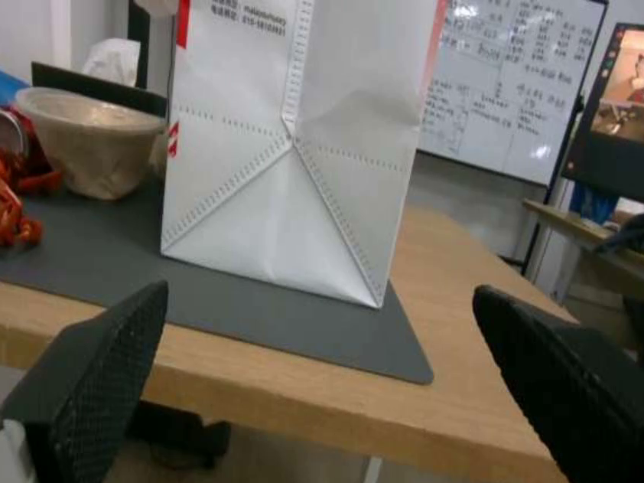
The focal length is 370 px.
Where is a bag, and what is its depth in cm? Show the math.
Pixel: (297, 98)
Edges: (172, 105), (413, 155)
Size in the image = √((413 − 172)² + (155 − 105)²) = 246 px
Physical size ≈ 18.9 cm
Depth = focal length × physical size / size in the image = 370 × 18.9 / 246 = 28.4 cm
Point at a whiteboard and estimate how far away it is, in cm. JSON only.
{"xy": [514, 56], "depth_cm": 241.9}
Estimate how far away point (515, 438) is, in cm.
20.1
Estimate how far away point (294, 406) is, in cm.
19.4
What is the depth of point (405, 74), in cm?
27.5
